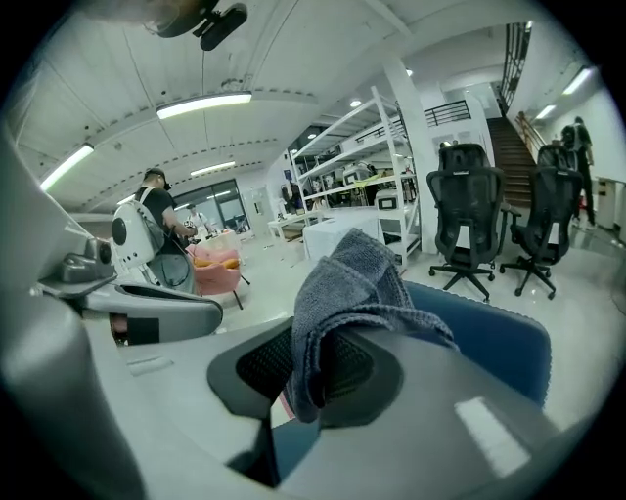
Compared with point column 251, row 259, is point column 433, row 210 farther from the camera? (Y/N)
N

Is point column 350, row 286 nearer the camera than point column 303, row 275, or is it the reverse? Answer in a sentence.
It looks like point column 350, row 286 is nearer.

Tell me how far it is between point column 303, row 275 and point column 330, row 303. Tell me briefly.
Straight line: 1.94 meters.

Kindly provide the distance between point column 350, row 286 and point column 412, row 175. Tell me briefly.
Best guess: 1.95 meters.

